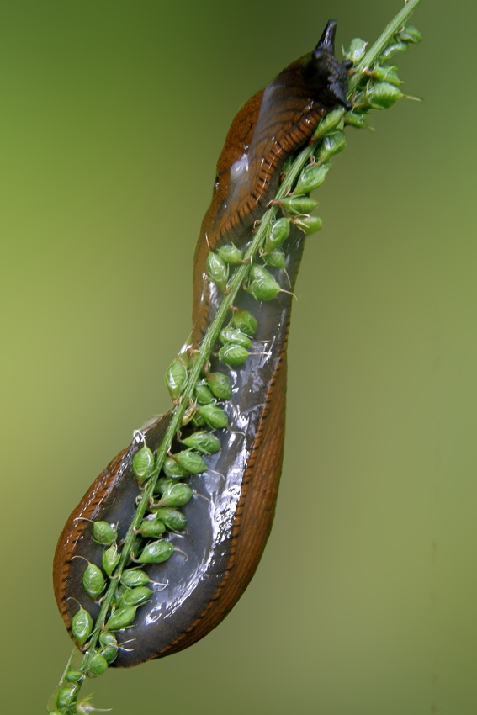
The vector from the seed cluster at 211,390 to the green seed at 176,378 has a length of 0.6 cm.
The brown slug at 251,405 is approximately 1.9 cm in width.
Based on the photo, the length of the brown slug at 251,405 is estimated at 9.8 cm.
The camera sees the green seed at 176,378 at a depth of 16.9 cm.
